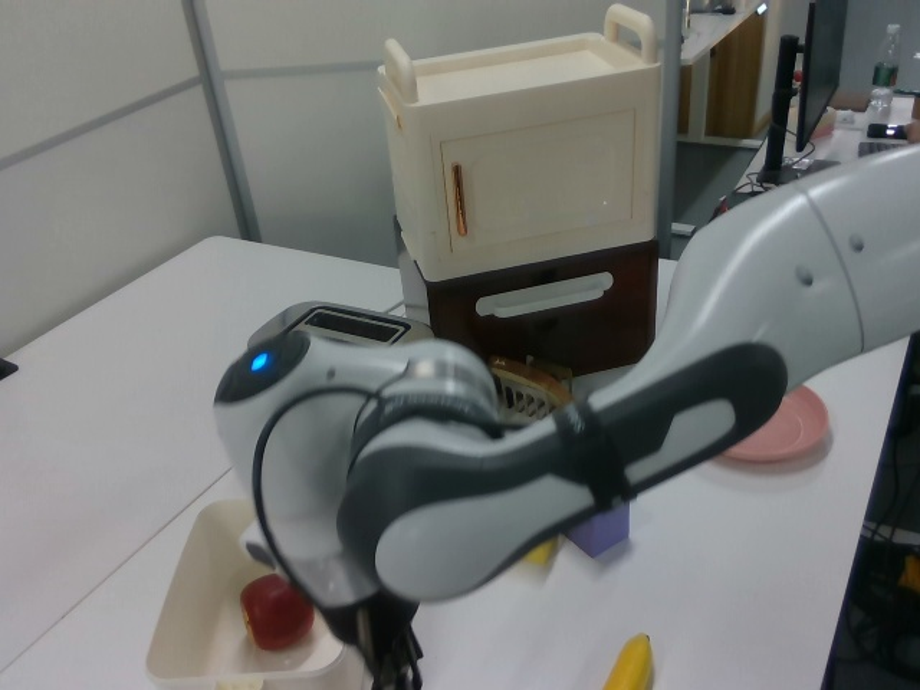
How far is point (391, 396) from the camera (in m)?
0.529
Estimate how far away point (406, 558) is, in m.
0.462
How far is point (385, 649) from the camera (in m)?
0.637
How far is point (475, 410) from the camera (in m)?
0.522
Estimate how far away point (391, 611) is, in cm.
62.6
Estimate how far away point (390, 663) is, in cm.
63.8
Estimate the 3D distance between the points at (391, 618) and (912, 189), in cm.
43.5
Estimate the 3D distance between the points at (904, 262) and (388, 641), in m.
0.423
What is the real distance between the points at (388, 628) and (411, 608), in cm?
2.3
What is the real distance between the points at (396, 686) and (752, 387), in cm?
33.4
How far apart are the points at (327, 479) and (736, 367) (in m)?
0.256
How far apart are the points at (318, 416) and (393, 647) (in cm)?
21.0
